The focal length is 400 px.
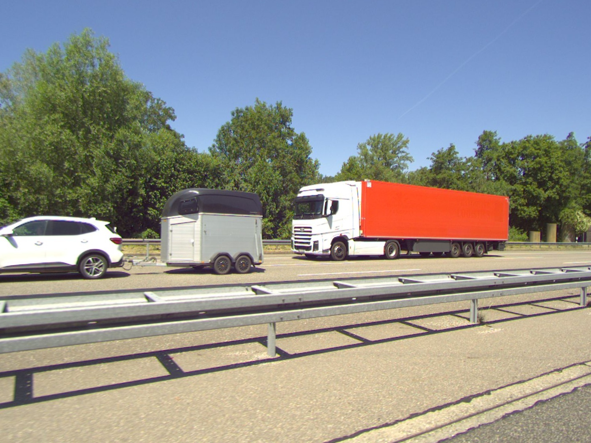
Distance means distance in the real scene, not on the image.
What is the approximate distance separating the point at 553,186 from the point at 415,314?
54.3 metres

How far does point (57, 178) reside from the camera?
22681 mm

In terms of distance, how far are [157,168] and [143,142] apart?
6.60 feet

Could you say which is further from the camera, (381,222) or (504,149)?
(504,149)

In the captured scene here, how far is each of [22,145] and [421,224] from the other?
22.6 meters

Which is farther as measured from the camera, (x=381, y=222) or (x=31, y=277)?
(x=381, y=222)

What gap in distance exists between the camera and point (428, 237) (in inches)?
976

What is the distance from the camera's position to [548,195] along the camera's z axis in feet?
172

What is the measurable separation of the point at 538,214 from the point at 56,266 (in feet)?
190

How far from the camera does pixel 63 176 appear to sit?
67.5 ft

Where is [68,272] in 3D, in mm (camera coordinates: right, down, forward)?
(-5954, 1289, 10009)

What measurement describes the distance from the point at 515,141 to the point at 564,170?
22.1 ft

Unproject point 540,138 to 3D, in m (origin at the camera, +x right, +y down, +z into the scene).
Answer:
(31.87, -10.48, 55.51)

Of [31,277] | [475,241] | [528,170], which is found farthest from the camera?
[528,170]

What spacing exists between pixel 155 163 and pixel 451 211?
18679 mm

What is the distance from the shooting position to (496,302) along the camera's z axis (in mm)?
8452

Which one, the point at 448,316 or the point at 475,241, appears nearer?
the point at 448,316

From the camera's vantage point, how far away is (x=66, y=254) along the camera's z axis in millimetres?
10054

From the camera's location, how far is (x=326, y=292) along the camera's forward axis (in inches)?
185

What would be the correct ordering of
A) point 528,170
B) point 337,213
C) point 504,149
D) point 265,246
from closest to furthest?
1. point 265,246
2. point 337,213
3. point 528,170
4. point 504,149

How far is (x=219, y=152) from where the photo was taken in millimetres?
30917

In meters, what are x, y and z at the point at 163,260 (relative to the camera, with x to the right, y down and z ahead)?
(-3.93, 1.10, 11.56)

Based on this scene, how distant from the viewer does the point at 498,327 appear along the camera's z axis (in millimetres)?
6399
